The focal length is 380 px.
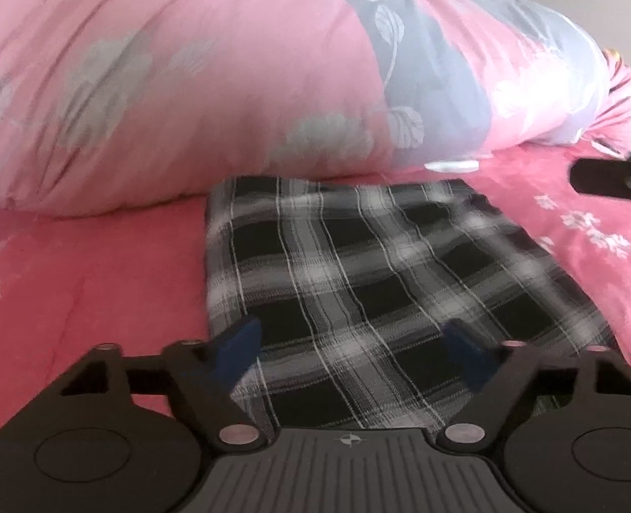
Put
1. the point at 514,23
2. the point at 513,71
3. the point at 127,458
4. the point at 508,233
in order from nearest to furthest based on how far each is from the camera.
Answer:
1. the point at 127,458
2. the point at 508,233
3. the point at 513,71
4. the point at 514,23

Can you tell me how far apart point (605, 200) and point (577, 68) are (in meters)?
0.228

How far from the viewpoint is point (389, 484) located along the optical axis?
0.045 meters

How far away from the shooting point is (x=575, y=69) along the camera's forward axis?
45.0cm

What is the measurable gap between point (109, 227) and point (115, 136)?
0.083m

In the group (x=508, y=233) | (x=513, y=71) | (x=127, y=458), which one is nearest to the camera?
(x=127, y=458)

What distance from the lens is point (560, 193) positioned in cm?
41.8

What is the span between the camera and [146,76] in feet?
0.841

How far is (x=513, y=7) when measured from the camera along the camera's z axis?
482mm

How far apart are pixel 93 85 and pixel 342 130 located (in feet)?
0.731

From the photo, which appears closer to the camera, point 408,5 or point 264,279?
point 264,279

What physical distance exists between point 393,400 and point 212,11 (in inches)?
12.15

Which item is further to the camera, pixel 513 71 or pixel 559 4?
pixel 559 4

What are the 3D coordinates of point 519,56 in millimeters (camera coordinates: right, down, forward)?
(268, -267, 406)

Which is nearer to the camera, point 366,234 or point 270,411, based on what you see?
point 270,411

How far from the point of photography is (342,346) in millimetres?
185

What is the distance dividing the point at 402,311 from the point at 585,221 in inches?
11.53

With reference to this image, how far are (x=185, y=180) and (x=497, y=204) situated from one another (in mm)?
313

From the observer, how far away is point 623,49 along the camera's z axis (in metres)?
1.021

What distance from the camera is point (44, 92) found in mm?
233

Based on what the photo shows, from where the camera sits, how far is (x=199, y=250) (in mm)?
285

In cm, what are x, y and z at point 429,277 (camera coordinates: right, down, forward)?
(6.8, 1.3, 22.4)

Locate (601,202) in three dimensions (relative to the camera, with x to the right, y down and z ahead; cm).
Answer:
(38.3, -6.8, 40.7)
